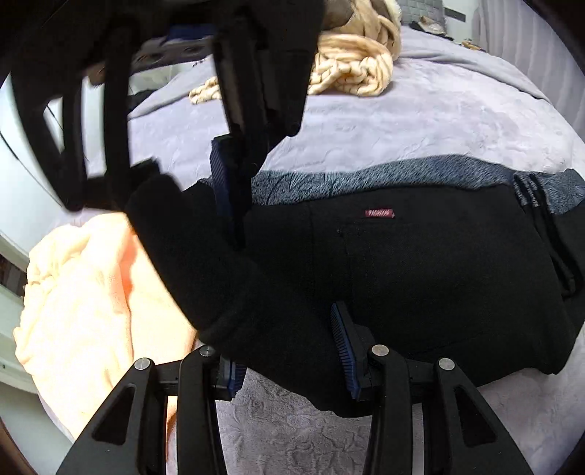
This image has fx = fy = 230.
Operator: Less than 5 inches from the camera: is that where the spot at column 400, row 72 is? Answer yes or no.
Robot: No.
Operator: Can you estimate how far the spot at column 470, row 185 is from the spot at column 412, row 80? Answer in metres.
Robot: 0.278 metres.
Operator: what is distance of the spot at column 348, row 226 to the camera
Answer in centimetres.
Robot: 13.4 centimetres.
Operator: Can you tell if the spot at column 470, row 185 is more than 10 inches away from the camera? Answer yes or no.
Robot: No.
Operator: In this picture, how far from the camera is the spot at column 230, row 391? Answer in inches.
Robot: 2.4 inches.
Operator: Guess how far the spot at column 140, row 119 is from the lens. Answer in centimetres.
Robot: 47.4 centimetres.
